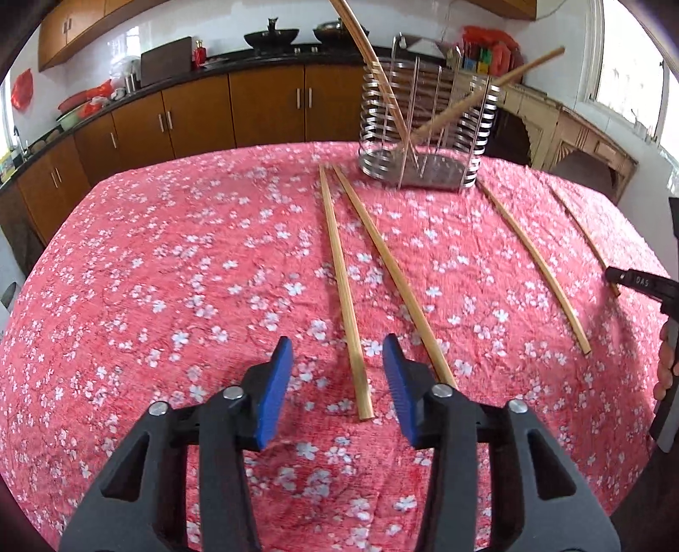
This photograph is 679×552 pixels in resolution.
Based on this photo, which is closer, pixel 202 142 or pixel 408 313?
pixel 408 313

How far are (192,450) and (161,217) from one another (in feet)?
0.720

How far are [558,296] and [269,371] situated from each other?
8.96 inches

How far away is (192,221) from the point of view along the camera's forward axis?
0.211 m

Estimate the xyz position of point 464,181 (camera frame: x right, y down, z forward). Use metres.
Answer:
(0.144, -0.109, 0.263)

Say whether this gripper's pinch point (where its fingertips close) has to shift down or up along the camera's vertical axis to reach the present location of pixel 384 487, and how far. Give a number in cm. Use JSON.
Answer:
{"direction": "down", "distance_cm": 6.1}

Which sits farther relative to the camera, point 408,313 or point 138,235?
point 138,235

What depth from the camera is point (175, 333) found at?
13.6 cm

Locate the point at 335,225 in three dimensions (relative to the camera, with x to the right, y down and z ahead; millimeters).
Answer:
(-2, -39, 203)

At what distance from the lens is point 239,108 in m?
1.054

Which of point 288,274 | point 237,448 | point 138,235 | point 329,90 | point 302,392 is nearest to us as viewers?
point 237,448

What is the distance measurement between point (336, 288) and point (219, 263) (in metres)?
0.088

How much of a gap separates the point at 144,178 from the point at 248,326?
30.9 centimetres

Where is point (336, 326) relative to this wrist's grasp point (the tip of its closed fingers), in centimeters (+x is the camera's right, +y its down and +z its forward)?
(-0.1, -0.6, 1.7)

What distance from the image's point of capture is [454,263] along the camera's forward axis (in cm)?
18.7

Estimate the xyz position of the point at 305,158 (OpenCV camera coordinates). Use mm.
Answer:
(-41, -145, 300)

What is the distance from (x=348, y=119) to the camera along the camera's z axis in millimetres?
1199

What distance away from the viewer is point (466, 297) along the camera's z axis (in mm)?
166

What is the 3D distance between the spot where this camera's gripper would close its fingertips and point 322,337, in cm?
1.5

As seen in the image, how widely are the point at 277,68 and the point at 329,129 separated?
0.439 m

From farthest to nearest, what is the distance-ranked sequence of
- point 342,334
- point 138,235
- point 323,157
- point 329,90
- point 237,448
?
point 329,90
point 323,157
point 138,235
point 342,334
point 237,448

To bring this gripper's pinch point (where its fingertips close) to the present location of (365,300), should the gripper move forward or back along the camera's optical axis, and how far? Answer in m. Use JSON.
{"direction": "forward", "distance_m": 0.031}

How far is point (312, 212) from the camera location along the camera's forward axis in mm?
222

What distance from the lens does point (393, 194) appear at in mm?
251

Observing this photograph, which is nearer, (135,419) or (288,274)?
(135,419)

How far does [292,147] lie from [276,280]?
0.783ft

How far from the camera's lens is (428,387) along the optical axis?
0.078 meters
